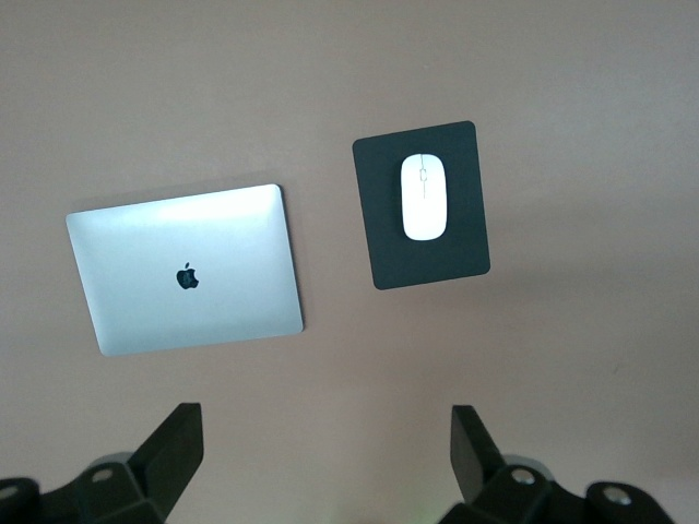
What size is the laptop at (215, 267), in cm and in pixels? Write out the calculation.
Real size ~ 30.1 cm
Endpoints: (85, 287), (291, 257)
Size in pixels = sqrt((291 - 85)**2 + (287 - 257)**2) = 208 px
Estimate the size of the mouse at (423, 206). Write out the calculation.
Real size ~ 11.1 cm
Endpoints: (423, 154), (423, 240)
Size in pixels = 240 - 154 = 86 px
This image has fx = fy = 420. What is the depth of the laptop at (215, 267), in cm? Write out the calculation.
Depth = focal length * real size / size in pixels = 420 * 30.1 / 208 = 60.8 cm
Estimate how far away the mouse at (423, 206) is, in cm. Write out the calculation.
Depth = focal length * real size / size in pixels = 420 * 11.1 / 86 = 54.2 cm
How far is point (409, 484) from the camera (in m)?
0.659
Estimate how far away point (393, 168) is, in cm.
56.7
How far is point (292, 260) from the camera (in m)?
0.591
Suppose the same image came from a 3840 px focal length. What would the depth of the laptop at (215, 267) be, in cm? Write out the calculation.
Depth = focal length * real size / size in pixels = 3840 * 30.1 / 208 = 555.7 cm
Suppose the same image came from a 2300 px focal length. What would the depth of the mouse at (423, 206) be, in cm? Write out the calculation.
Depth = focal length * real size / size in pixels = 2300 * 11.1 / 86 = 296.9 cm
